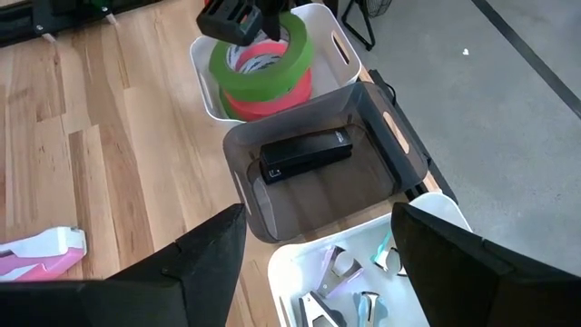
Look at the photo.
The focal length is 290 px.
lateral correction for the pink tape roll: left
TCP approach distance the pink tape roll (inches): 10.7
the black stapler offset from fingertips along pointing direction (inches): 9.5
